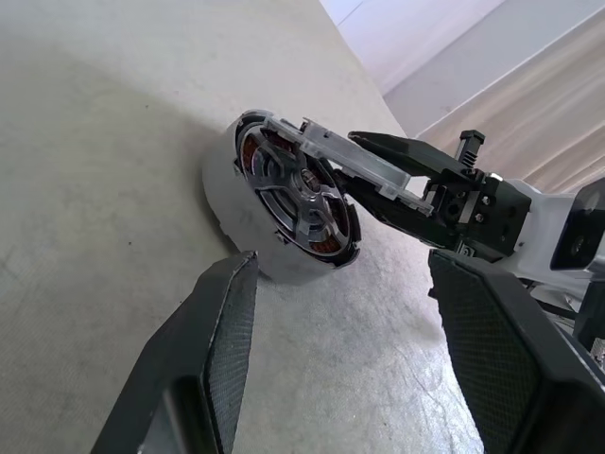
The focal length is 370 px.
Prompt: does the spot at pixel (398, 385) exceed 10 centimetres in distance from the camera
Response: Yes.

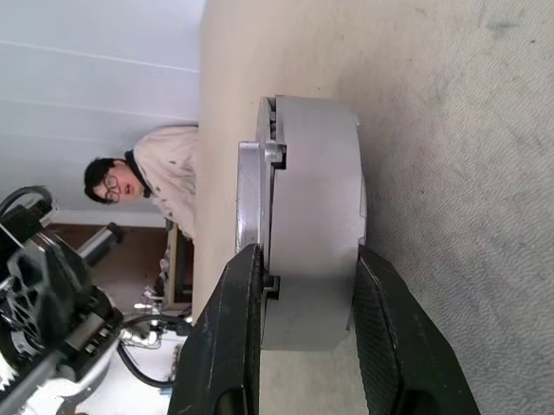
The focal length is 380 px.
Prompt: does the spot at pixel (278, 180) exceed 21 centimetres in distance from the camera
Response: No.

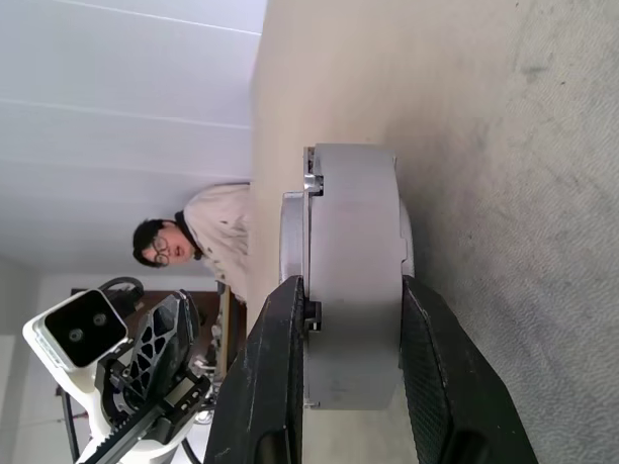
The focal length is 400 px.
Prompt: does the spot at pixel (121, 426) exceed 40 centimetres in distance from the camera
Response: No.

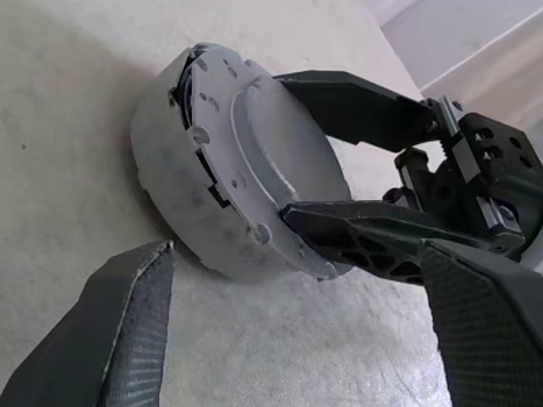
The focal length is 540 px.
Prompt: does the spot at pixel (259, 395) exceed 20 centimetres in distance from the camera
Response: No.

